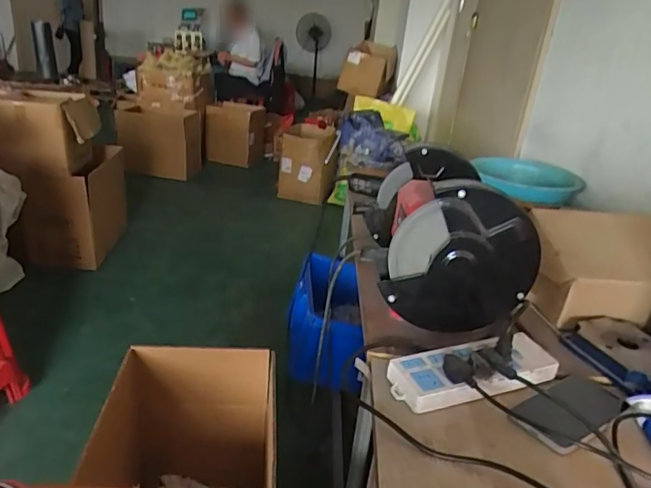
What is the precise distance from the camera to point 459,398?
0.64 meters

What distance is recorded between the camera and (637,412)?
684mm

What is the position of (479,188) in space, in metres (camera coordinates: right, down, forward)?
(0.209, -0.075, 0.690)

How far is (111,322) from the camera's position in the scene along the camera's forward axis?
186.3cm

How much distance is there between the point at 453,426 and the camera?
0.61 meters

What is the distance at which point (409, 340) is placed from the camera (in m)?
0.77

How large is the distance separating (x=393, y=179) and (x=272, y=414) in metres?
0.60

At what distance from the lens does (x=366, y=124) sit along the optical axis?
1.84 m

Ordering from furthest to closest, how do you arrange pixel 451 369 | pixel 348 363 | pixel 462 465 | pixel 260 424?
pixel 260 424, pixel 348 363, pixel 451 369, pixel 462 465

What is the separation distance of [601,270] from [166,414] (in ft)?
3.10

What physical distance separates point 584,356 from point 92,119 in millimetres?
1952

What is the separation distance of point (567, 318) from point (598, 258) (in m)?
0.13

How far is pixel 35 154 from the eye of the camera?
1896 millimetres

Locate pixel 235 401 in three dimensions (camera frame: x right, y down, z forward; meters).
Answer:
(-0.208, 0.364, 1.131)

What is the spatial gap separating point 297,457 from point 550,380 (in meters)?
0.95

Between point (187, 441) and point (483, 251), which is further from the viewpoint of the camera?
point (187, 441)

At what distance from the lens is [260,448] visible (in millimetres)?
1175

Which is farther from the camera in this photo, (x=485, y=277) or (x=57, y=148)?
(x=57, y=148)

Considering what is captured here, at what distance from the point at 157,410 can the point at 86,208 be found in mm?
1303

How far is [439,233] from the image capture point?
0.71 m

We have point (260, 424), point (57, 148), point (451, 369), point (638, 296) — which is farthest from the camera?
point (57, 148)

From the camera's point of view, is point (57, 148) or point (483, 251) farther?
point (57, 148)

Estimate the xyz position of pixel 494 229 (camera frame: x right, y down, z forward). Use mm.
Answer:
(236, -20, 711)
